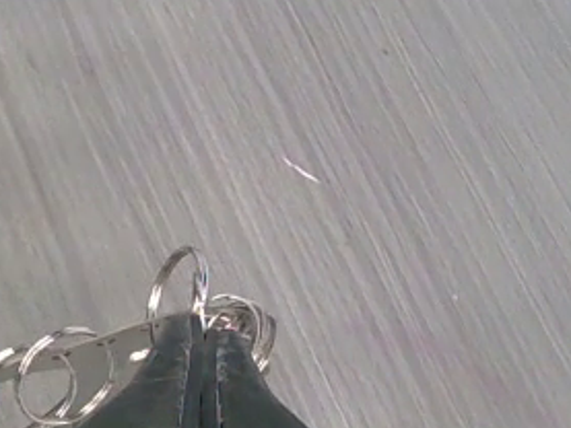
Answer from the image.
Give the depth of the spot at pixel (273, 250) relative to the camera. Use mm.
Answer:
411 mm.
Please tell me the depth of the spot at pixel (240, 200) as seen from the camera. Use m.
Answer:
Its depth is about 0.414 m.
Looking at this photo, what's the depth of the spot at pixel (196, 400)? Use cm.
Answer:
It's roughly 10.3 cm from the lens.
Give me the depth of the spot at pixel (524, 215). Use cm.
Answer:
Maybe 51.4 cm.
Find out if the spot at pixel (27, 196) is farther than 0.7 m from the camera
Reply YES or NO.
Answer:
NO
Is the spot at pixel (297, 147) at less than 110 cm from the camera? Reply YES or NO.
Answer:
YES
